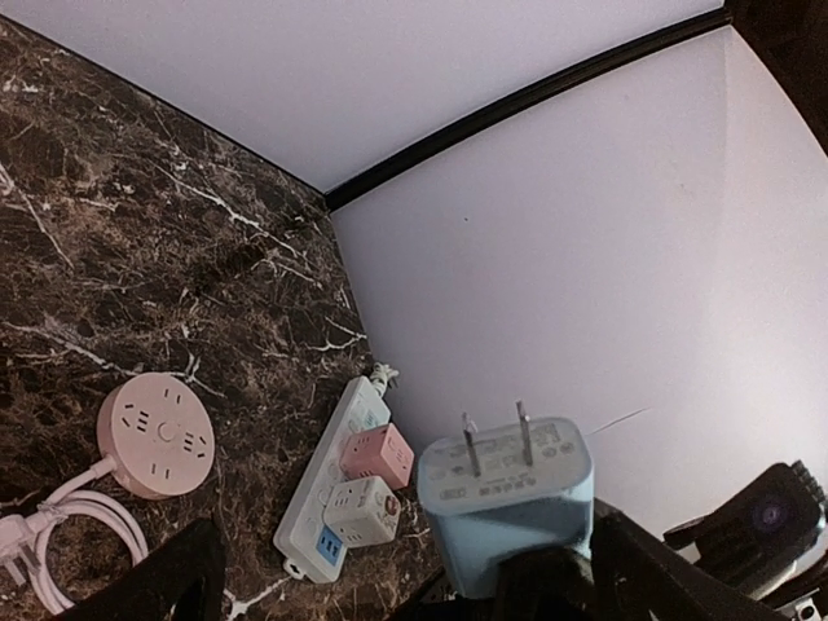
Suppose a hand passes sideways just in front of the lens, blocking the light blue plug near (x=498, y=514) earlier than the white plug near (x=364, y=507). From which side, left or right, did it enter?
right
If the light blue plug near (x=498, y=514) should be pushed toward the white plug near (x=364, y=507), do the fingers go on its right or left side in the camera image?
right
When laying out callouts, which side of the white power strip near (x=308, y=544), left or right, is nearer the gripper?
right
